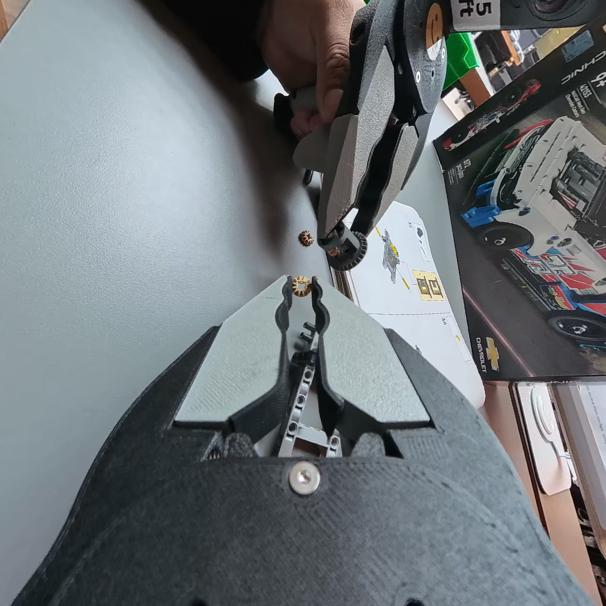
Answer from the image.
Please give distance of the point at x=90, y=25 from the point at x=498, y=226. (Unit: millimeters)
About 475 millimeters, straight-line.
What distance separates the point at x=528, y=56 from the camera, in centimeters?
256.2 centimeters from the camera.
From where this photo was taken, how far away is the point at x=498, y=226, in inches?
Approximately 14.7 inches.
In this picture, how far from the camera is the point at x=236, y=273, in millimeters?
Approximately 167 millimeters.
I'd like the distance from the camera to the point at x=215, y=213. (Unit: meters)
The camera is 0.170 meters from the point at x=215, y=213.
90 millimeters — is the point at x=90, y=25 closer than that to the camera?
No
